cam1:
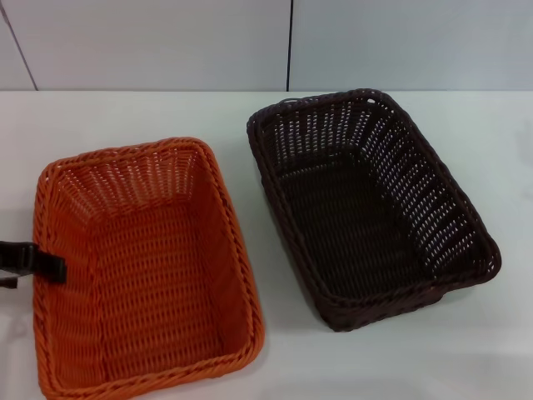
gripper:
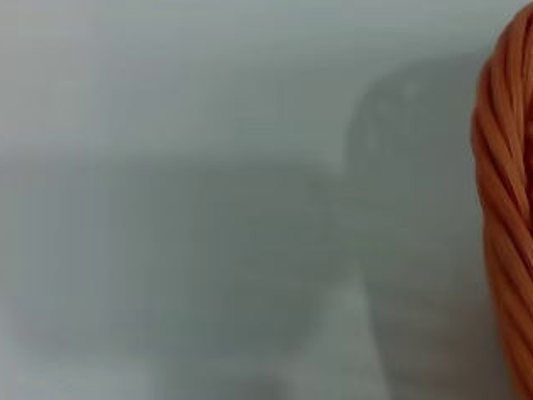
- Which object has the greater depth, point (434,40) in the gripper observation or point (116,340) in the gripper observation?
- It would be point (434,40) in the gripper observation.
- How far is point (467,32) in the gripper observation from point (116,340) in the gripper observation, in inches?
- Somewhere around 6.2 inches.
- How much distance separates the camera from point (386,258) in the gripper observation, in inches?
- Its depth is about 12.0 inches.
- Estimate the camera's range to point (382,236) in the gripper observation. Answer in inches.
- 12.1 inches, roughly.
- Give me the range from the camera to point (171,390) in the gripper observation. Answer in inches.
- About 10.9 inches.
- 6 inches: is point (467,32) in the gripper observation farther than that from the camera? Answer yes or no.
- yes
